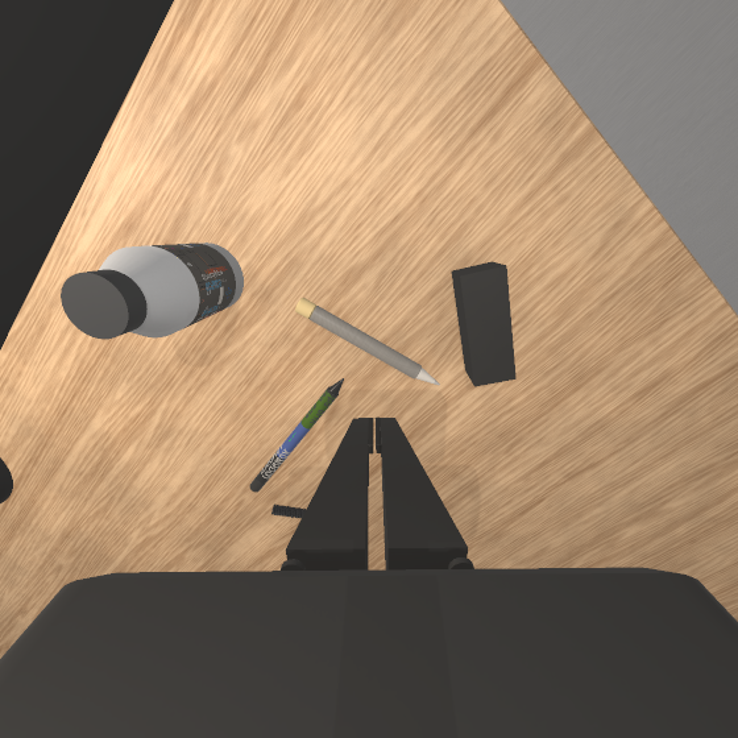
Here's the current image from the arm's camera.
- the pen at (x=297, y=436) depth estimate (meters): 0.291
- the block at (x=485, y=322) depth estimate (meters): 0.226
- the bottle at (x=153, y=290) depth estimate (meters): 0.168
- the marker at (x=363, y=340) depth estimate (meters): 0.255
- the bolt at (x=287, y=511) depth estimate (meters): 0.323
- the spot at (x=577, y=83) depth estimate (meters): 0.827
